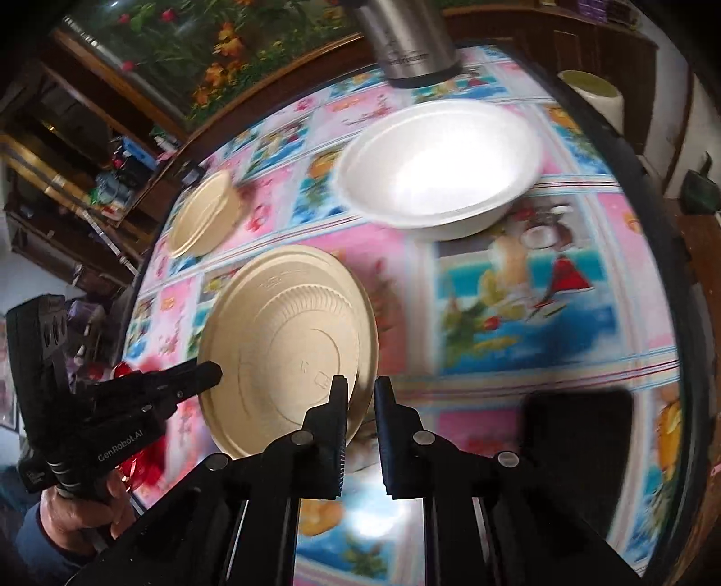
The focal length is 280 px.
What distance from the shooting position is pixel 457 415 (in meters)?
0.149

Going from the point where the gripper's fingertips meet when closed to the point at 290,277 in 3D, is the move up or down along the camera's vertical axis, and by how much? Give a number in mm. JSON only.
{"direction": "up", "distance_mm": 61}

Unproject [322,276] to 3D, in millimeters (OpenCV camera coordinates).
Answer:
(-22, -23, 178)

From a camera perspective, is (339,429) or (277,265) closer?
(339,429)

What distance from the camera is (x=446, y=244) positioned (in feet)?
0.630

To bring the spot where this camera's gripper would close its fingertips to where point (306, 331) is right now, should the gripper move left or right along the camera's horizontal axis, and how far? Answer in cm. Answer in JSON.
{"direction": "left", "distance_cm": 3.5}

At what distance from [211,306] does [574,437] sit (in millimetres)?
361

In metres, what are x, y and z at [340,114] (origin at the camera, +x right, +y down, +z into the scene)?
(-0.023, -0.297, 0.341)

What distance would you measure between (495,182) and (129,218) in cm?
244.0

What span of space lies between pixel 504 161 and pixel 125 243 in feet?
8.602

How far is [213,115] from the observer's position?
1.017 metres

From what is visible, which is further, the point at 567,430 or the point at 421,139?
the point at 421,139

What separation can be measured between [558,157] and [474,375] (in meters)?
0.208

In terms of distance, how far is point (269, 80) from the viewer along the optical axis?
2.789 ft

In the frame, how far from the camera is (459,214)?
0.126 m

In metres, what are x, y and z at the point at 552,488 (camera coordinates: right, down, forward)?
(0.052, 0.047, 0.048)

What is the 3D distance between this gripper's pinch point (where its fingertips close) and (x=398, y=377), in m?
0.053

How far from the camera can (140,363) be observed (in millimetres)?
363

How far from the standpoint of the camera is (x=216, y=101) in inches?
37.33

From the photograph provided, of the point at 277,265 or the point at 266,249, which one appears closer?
the point at 277,265

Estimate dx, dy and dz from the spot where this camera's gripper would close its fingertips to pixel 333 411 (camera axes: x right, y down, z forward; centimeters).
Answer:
(-0.9, 0.0, -3.3)

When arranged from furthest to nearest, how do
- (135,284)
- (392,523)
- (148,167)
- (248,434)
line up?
(148,167) > (135,284) > (248,434) > (392,523)

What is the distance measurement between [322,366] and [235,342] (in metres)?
0.076

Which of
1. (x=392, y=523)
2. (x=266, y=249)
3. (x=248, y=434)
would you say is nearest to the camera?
(x=392, y=523)

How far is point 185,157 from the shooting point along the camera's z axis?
3.823ft

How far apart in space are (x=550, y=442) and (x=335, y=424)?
0.122 metres

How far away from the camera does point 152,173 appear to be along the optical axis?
1.251m
